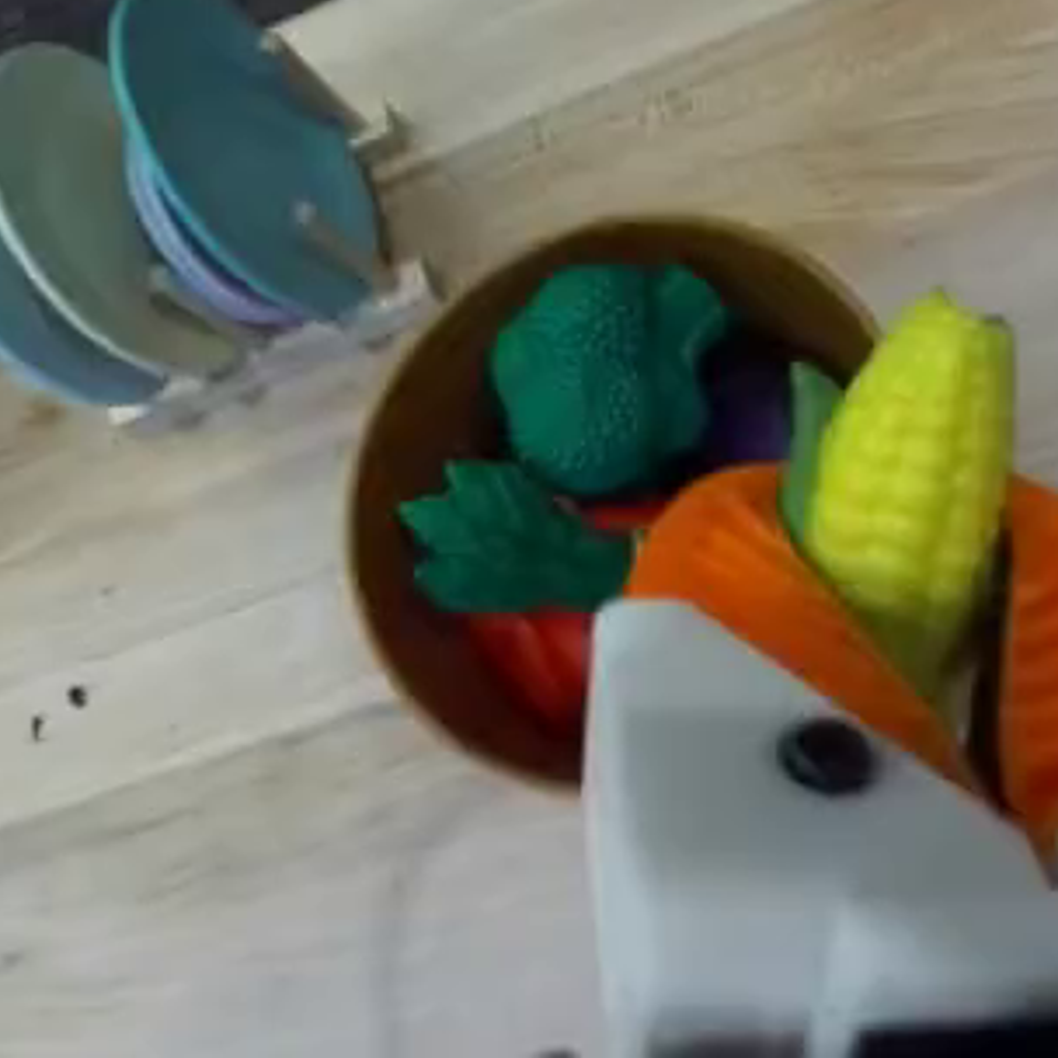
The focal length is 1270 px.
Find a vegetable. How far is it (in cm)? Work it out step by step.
Position in the image: (617, 328)
Opposite edges: (609, 266), (609, 492)
Apparent size = 492 − 266 = 226 px
Actual size ≈ 5.3 cm
Distance from the camera = focal length × actual size / apparent size = 1270 × 5.3 / 226 = 29.8 cm
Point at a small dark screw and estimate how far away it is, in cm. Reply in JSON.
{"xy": [826, 756], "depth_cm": 11.3}
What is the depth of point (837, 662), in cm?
12.9
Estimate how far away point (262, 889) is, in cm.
39.6
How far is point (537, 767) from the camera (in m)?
0.289
